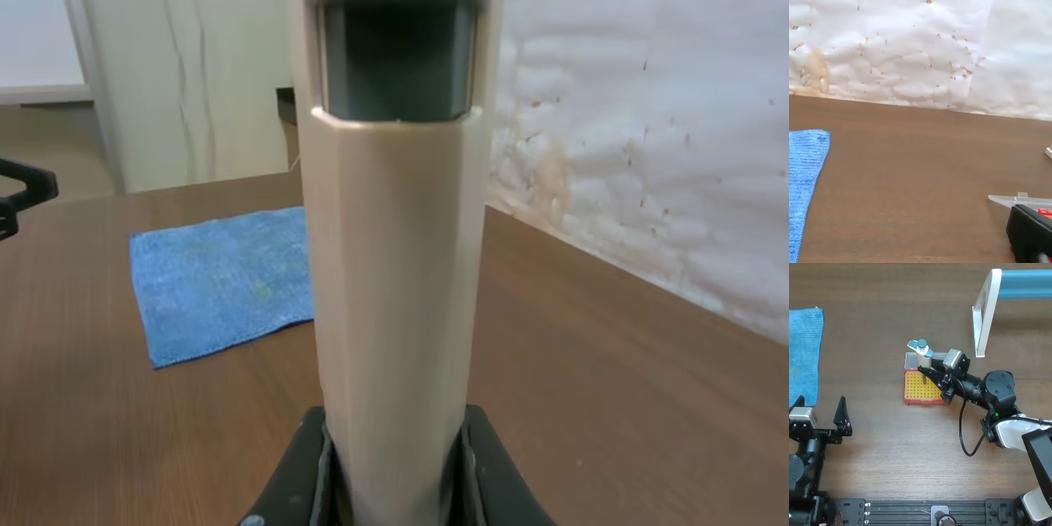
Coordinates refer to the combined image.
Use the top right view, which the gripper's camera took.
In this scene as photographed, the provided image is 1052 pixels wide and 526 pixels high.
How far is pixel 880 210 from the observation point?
31.2 centimetres

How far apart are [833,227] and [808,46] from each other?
429mm

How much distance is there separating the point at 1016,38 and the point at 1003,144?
10.45 inches

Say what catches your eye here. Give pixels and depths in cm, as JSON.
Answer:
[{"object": "wall", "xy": [877, 59], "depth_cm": 56.5}]

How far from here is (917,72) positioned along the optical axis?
1.958 ft

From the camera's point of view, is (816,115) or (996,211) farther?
(816,115)

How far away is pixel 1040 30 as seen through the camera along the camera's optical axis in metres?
0.610

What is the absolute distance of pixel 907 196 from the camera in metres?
0.344

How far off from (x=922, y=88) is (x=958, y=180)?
29.5 cm

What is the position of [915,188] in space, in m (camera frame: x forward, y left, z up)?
(0.364, 0.009, -0.087)

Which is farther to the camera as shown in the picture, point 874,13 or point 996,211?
point 874,13

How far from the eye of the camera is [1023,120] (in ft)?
2.272

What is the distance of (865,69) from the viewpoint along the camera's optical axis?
0.570 m

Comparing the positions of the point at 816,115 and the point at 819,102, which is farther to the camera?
the point at 819,102

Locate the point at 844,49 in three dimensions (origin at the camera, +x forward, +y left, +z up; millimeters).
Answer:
(539, 180, 194)

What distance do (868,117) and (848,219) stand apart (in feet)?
0.939

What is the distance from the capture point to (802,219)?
26.5 cm

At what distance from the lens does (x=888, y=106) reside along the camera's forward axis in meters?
0.606
